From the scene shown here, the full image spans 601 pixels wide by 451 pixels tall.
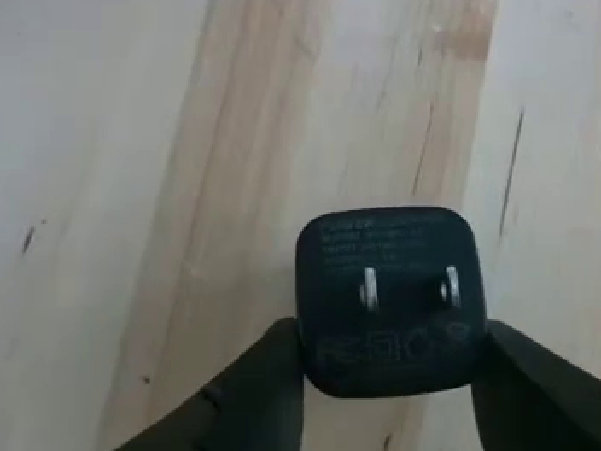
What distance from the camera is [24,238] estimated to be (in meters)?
0.132

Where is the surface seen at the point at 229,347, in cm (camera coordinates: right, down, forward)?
(-1.6, 2.8, 12.7)

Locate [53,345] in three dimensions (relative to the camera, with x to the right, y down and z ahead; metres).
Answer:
(-0.054, 0.027, 0.126)

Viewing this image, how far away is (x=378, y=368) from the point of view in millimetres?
89

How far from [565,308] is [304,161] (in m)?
0.073

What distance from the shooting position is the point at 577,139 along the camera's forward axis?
14.2 centimetres

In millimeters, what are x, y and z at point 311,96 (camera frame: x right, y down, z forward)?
(3, -32, 142)

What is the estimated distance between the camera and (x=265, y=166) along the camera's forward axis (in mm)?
137

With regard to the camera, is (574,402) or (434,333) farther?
(434,333)

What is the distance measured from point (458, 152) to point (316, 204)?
0.039 m

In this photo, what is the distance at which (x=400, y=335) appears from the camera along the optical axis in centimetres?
9.0

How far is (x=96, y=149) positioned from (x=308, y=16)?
0.063m

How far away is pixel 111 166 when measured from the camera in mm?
136

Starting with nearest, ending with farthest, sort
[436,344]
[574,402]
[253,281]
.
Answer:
[574,402]
[436,344]
[253,281]

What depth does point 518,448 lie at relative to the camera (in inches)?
3.18

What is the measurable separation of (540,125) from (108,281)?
114mm

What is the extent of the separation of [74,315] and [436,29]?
114mm

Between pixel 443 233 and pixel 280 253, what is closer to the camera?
pixel 443 233

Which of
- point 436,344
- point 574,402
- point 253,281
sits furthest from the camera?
point 253,281

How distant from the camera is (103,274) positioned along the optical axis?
130 millimetres

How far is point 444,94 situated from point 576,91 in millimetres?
36

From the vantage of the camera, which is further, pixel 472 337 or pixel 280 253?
pixel 280 253

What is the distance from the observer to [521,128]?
0.142m
